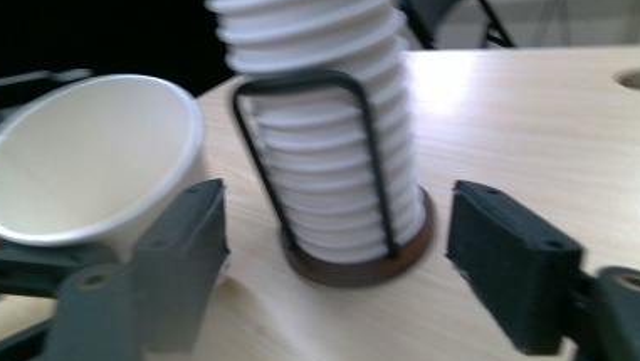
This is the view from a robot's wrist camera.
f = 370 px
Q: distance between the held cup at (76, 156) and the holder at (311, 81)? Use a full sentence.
The 3D distance between the held cup at (76, 156) and the holder at (311, 81) comes to 0.119 metres.
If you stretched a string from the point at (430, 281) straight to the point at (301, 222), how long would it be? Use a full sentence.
distance from the point at (430, 281) to the point at (301, 222) is roughly 0.081 metres
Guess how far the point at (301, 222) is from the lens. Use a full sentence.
The range from the camera to the point at (301, 222) is 0.212 metres.
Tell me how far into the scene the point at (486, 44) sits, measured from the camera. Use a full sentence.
From the lens, the point at (486, 44) is about 1.033 metres away.
